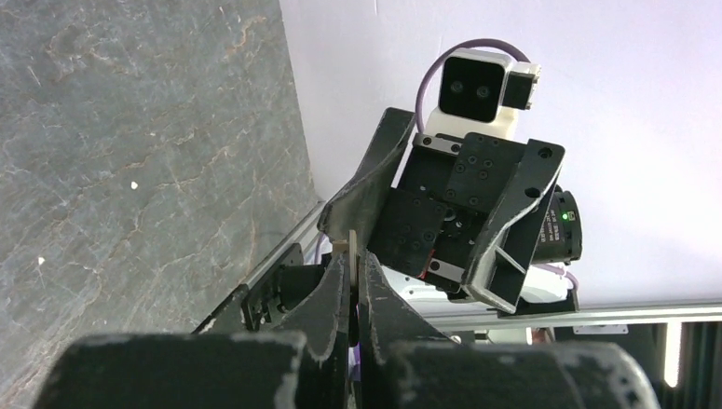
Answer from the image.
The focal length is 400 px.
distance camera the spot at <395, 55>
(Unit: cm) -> 74.0 cm
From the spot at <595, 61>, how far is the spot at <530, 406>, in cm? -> 81.2 cm
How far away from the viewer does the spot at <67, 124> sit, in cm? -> 27.7 cm
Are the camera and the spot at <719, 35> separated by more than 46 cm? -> Yes
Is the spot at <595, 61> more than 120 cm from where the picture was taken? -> No
